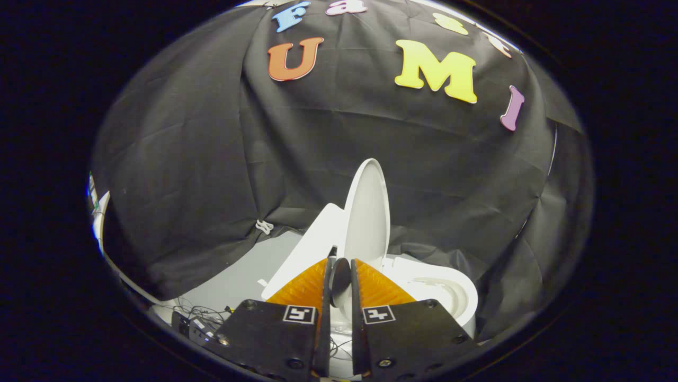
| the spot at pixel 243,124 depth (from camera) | 845 millimetres |
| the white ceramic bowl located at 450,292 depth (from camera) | 480 millimetres |
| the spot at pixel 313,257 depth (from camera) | 346 millimetres |
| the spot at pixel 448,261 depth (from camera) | 1037 millimetres |
